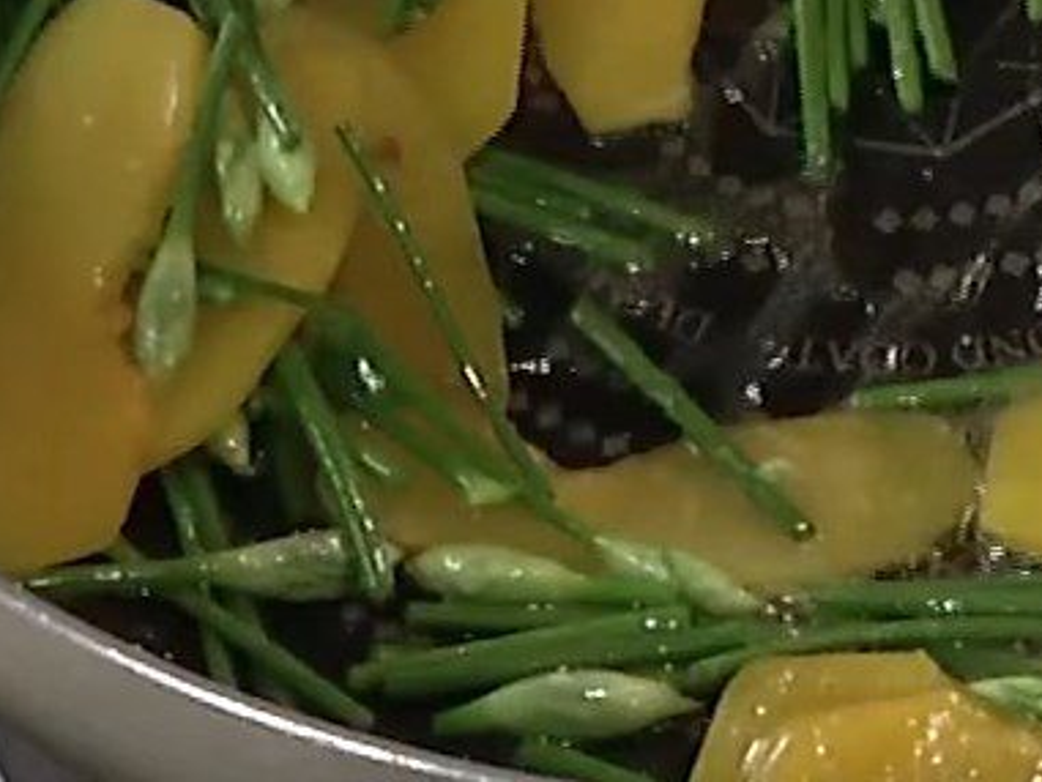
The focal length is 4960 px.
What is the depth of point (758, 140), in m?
0.524
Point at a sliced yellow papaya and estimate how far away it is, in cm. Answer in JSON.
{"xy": [64, 282], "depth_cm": 49.8}
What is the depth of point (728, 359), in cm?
51.0
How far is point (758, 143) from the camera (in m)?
0.524
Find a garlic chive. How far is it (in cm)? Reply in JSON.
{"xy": [570, 706], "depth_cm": 48.2}
